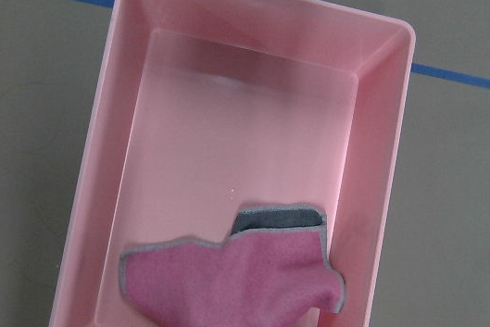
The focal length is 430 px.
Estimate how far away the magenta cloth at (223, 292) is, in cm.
41.3
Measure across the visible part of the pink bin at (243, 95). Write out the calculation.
Actual size ≈ 24.4 cm
Edges: (82, 168), (384, 217)
Size in pixels = √((384 - 82)² + (217 - 168)²) = 306 px
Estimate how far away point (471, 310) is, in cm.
46.8
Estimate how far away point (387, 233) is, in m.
0.460
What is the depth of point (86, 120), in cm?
42.7
